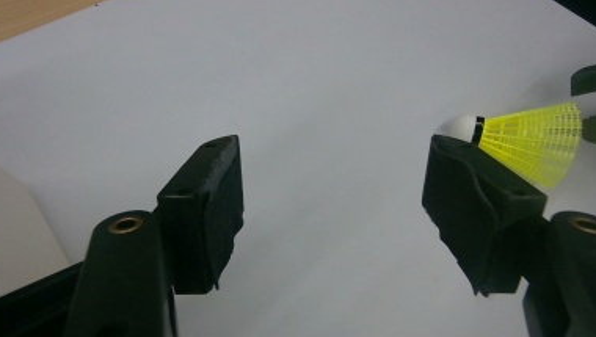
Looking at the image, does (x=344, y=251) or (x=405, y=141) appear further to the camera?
(x=405, y=141)

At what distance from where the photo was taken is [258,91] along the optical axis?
28.7cm

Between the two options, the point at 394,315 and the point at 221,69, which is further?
the point at 221,69

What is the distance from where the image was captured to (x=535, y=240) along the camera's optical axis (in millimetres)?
73

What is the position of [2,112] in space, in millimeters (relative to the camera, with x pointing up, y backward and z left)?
(42, -259, 219)

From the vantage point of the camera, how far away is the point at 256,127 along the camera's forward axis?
27.1cm

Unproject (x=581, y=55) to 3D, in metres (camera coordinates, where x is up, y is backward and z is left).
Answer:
(0.118, -0.343, -0.295)

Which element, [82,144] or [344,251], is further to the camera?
[82,144]

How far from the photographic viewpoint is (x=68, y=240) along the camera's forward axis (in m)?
0.22

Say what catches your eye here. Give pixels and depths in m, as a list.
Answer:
- shuttlecock [532, 135]: 0.239 m

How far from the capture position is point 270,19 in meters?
0.33

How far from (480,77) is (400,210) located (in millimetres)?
167

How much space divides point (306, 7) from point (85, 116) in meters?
0.22

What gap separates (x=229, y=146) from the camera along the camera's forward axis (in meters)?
0.10

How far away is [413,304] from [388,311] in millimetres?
18

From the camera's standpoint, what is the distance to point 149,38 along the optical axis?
0.997ft

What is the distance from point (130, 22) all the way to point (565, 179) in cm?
40.0

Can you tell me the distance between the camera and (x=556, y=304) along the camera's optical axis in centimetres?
6.2
